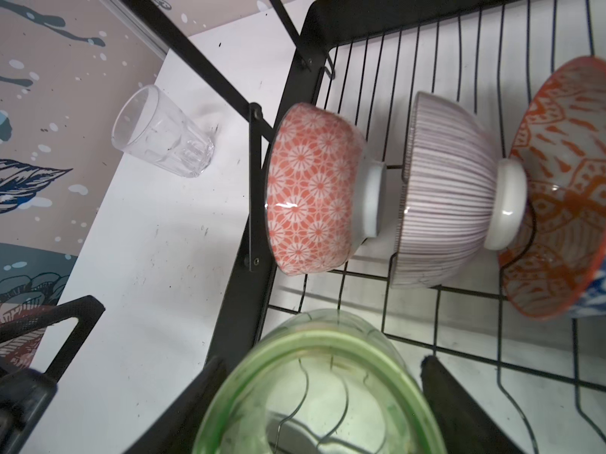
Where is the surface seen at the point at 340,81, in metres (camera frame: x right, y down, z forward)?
(0.043, -0.149, 0.274)

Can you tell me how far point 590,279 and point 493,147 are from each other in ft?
0.210

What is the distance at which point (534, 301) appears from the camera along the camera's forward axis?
0.126 m

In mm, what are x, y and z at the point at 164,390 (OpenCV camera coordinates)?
(-148, 166, 293)

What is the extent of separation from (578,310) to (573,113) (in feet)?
0.331

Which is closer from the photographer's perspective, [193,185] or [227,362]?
[227,362]

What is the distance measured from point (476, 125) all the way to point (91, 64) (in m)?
0.669

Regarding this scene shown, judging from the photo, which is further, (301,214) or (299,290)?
(299,290)

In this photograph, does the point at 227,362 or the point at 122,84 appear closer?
the point at 227,362

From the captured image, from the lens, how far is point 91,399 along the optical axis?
1.132 feet

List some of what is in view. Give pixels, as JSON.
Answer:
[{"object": "green ribbed glass", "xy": [317, 396]}]

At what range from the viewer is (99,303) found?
203mm

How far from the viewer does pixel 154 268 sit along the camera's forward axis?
363 mm

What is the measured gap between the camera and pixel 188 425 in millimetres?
72

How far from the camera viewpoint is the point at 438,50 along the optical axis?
0.745 feet

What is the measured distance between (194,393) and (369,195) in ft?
0.392

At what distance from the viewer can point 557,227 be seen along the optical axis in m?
0.148

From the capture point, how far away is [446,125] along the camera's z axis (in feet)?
0.360
